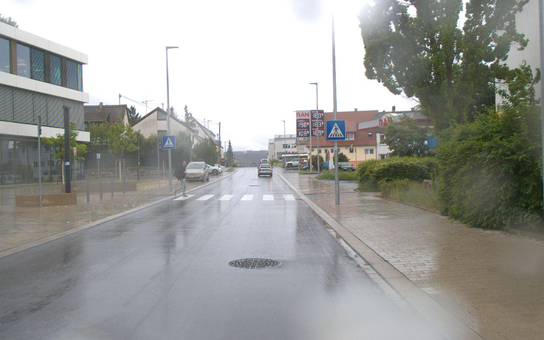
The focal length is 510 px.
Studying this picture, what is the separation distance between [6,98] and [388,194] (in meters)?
38.8

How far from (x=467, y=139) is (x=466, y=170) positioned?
847 mm

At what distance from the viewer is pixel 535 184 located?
387 inches

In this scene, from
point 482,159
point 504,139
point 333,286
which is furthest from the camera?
point 333,286

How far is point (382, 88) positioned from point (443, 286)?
13605 mm

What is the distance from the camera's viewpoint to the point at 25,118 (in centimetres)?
4855

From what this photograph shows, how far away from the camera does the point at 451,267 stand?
735cm

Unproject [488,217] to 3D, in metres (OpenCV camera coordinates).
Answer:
(4.92, 1.03, 11.41)

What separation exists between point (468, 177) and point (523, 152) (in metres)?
2.14

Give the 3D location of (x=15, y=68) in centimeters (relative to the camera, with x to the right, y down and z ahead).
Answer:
(-2380, -896, 4752)

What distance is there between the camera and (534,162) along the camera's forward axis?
32.4 feet

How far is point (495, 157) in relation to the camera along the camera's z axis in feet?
35.0

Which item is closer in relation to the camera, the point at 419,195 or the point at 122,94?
the point at 419,195

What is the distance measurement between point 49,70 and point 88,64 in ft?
21.6

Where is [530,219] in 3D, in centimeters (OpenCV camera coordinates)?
(482, 87, 935)

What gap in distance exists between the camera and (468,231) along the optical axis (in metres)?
10.7

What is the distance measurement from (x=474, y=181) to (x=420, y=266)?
16.3 ft

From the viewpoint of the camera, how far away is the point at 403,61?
69.6 ft

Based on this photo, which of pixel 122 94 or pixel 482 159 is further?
pixel 122 94

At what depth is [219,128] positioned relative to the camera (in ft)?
97.8

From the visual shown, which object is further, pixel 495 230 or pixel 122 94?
pixel 122 94

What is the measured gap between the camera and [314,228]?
1934cm

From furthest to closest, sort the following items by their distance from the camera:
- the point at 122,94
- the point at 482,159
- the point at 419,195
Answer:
the point at 122,94 > the point at 419,195 > the point at 482,159
